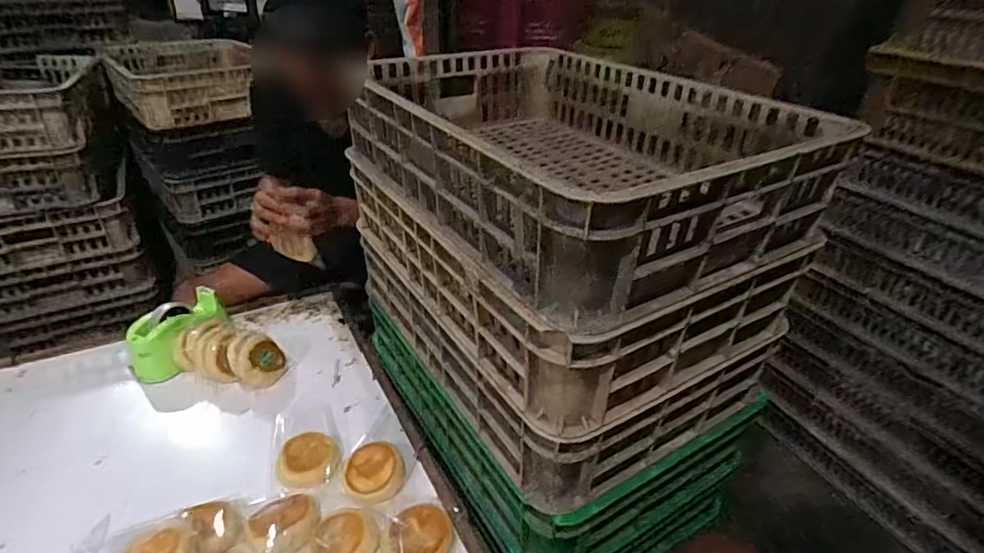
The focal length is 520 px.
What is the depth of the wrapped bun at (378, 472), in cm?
82.4
